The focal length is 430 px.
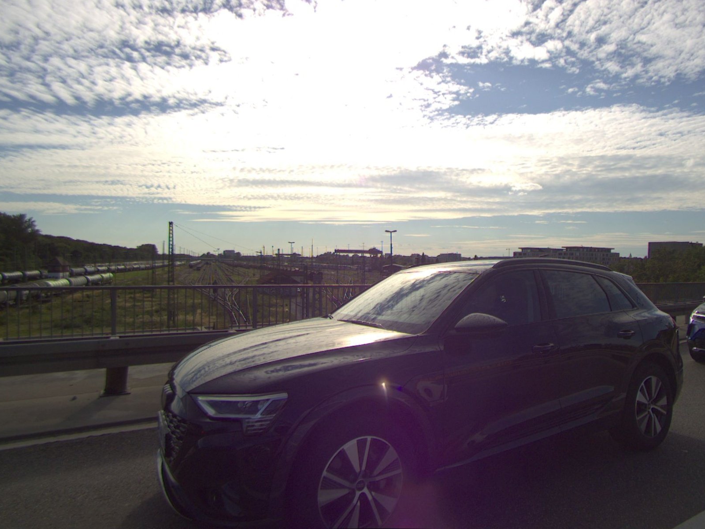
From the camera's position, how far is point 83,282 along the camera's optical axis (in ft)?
23.9

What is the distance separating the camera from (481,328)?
102 inches

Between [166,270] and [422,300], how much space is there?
57.9 m

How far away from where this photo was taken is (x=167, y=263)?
2244 inches

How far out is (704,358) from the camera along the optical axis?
24.0 feet

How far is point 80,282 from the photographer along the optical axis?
7368mm

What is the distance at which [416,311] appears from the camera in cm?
460

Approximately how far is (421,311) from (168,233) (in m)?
57.9

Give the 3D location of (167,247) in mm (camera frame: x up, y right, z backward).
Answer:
(2021, -23358, -57028)

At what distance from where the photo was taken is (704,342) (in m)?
6.91

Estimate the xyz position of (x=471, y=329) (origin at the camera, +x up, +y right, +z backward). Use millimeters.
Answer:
(-386, 739, -2628)

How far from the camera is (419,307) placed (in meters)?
4.54

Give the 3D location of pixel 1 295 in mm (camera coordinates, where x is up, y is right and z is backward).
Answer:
(-453, -5288, -6937)

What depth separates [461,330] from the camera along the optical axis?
8.65ft
